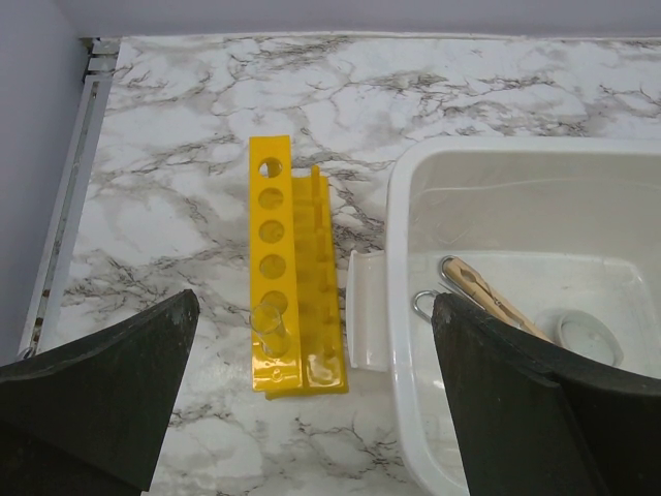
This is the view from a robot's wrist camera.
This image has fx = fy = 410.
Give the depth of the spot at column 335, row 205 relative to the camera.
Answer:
46.0cm
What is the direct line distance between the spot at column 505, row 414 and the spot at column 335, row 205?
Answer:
38.3cm
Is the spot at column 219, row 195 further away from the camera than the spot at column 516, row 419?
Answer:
Yes
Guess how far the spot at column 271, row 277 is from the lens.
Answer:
33.8cm
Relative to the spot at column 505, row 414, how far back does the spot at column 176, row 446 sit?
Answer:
28.1cm
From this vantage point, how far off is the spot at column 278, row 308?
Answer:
32.7cm
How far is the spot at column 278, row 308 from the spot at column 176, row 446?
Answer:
17.3cm
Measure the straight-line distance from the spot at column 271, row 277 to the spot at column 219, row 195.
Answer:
16.9cm
